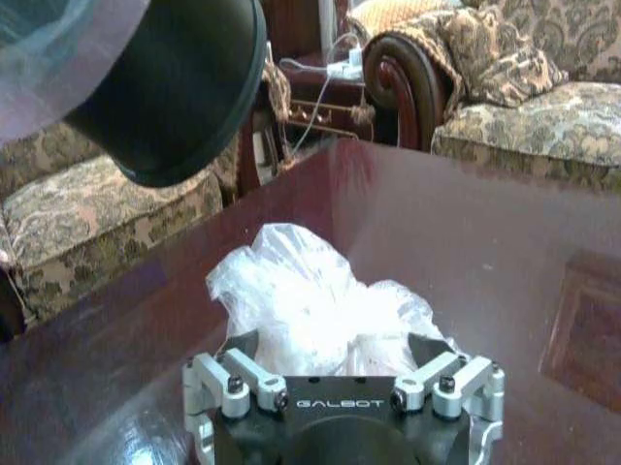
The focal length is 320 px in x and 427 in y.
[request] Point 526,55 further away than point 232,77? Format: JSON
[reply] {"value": true}
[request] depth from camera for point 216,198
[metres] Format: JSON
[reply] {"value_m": 1.071}
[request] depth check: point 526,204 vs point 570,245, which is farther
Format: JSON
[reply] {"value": "point 526,204"}
